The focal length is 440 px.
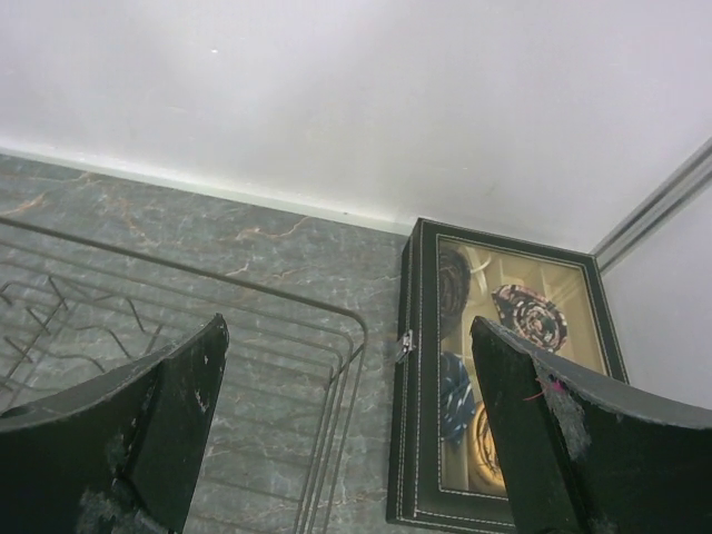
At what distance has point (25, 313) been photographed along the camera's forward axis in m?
0.468

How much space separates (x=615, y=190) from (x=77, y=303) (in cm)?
68.4

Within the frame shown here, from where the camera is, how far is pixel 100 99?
533 mm

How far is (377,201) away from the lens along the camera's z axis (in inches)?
25.00

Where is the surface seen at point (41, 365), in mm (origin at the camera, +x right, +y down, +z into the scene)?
(-320, 100, 441)

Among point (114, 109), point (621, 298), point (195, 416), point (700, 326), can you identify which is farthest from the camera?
point (621, 298)

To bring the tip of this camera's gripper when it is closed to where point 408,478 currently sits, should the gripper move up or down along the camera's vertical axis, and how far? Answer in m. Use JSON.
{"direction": "down", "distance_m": 0.167}

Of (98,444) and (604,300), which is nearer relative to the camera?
(98,444)

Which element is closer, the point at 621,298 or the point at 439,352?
the point at 439,352

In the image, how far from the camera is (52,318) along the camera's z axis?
47.0 cm

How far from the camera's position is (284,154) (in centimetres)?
57.8

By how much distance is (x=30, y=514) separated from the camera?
0.204ft

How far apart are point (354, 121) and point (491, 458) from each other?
399mm

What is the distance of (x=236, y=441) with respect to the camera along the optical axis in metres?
0.435

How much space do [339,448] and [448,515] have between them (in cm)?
13.0

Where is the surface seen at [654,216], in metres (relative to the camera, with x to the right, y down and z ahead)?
(0.400, -0.069, 0.574)

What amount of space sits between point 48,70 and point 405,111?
0.424 m

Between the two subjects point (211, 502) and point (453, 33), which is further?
point (453, 33)

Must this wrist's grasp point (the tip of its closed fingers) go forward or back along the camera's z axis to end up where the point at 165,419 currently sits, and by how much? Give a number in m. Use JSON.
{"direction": "back", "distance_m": 0.048}

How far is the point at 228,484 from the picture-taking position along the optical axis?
41.3 cm

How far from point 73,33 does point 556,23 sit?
507 millimetres

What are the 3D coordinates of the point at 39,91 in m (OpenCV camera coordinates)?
(-0.388, -0.217, 0.531)

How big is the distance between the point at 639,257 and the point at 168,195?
662 mm

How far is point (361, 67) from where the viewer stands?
0.474 m

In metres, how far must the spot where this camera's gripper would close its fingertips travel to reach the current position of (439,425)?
0.298

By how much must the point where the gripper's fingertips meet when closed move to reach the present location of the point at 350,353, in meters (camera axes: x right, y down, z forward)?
(-0.002, 0.079, 0.359)

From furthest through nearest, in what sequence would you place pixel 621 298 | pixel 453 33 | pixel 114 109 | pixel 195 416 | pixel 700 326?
pixel 621 298, pixel 114 109, pixel 700 326, pixel 453 33, pixel 195 416
